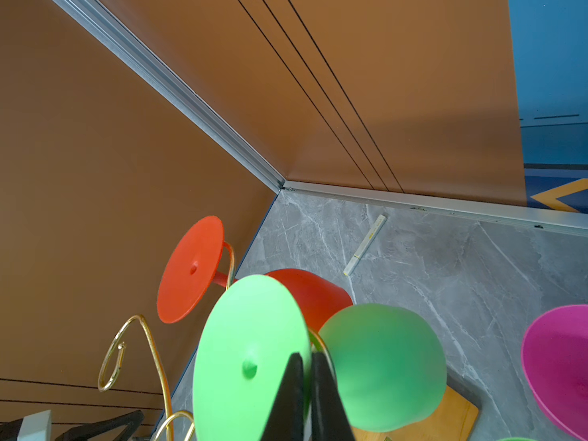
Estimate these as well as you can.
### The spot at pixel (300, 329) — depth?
About 100 mm from the camera.

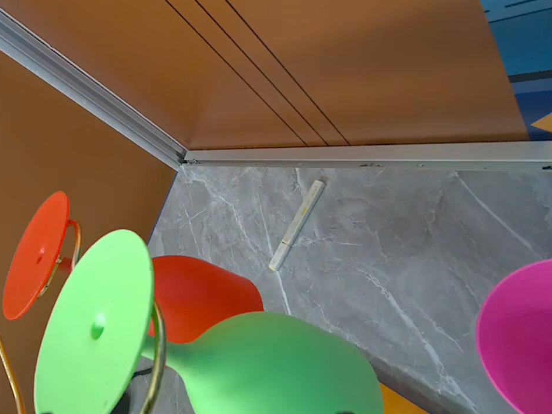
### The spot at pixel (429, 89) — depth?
About 444 mm from the camera.

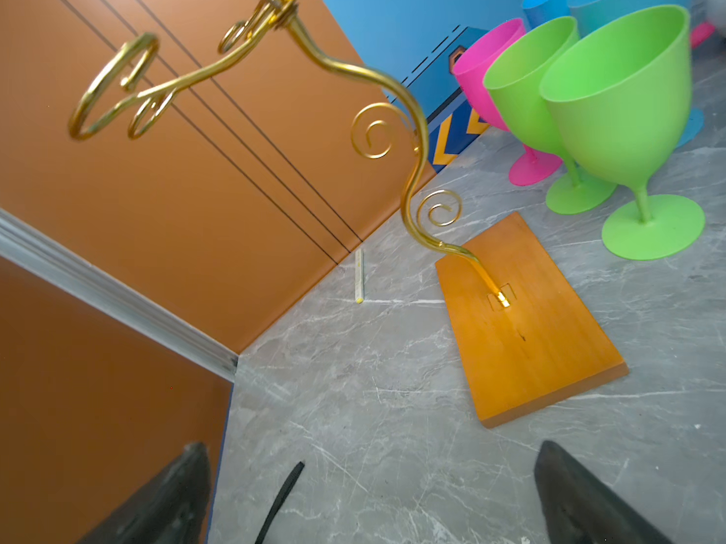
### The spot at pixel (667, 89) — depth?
About 195 mm from the camera.

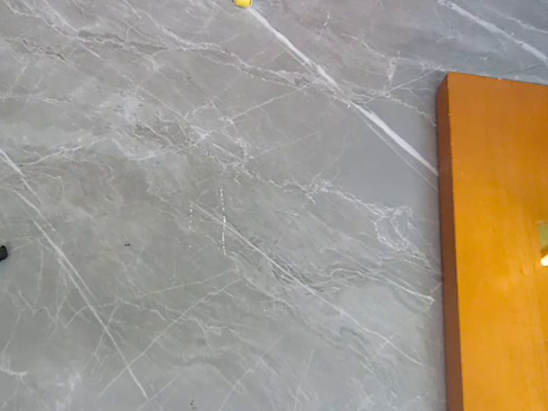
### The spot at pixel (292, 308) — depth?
About 315 mm from the camera.

